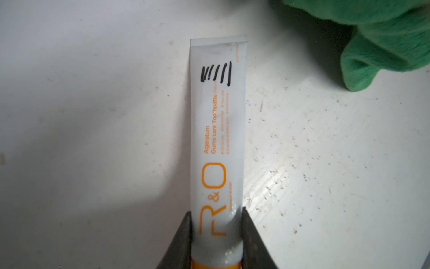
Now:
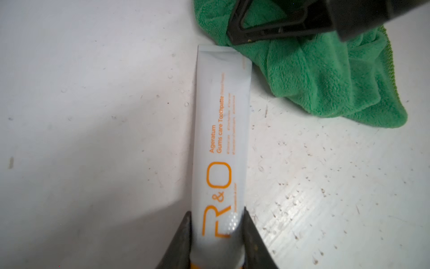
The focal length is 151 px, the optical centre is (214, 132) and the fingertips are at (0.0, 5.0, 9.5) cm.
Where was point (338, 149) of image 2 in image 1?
[319, 141]
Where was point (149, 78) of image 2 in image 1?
[146, 68]
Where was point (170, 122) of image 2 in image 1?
[171, 115]
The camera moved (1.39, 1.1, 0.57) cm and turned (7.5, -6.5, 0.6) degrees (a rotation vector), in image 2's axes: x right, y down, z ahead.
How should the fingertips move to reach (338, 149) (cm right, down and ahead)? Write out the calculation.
Same point in image 1: (319, 141)
Lens distortion: small
With the camera's turn undone = (319, 141) rotated by (-7.5, 6.5, -0.6) degrees = (349, 162)
Disparity in y = 162 − 149 = 13 px
Pixels from centre = 162 − 132 = 30 px
Depth = (focal length × move down − pixels from centre × move ahead) / disparity = (151 × 1.1 − 30 × 0.57) / 13 = (166.1 − 17.1) / 13 = 149 / 13 = 11.5 cm
Right of the camera = (x − centre x) × depth / focal length = (338 − 214) × 11.5 / 151 = 9.4 cm
Down from the camera = (y − centre y) × depth / focal length = (149 − 132) × 11.5 / 151 = 1.3 cm
Offset = (right, down, depth) − fingertips = (9.4, 1.3, 11.5) − (0.0, 5.0, 9.5) = (9.4, -3.7, 2.0) cm
Between the fingers? no
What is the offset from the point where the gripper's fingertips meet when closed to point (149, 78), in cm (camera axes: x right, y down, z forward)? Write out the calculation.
Same point in image 1: (146, 68)
Lens distortion: small
With the camera's turn undone = (146, 68) rotated by (-7.5, 6.5, -0.6) degrees = (168, 93)
Disparity in x = 168 − 149 = 19 px
Pixels from centre = 168 − 214 = -46 px
Depth = (focal length × move right − pixels from centre × move ahead) / disparity = (151 × 1.39 − (-46) × 0.57) / 19 = (209.89 − (-26.22)) / 19 = 236.11 / 19 = 12.4 cm
Right of the camera ≈ -5.3 cm
Down from the camera ≈ -4.1 cm
Offset = (right, down, depth) − fingertips = (-5.3, -4.1, 12.4) − (0.0, 5.0, 9.5) = (-5.3, -9.1, 2.9) cm
Between the fingers? no
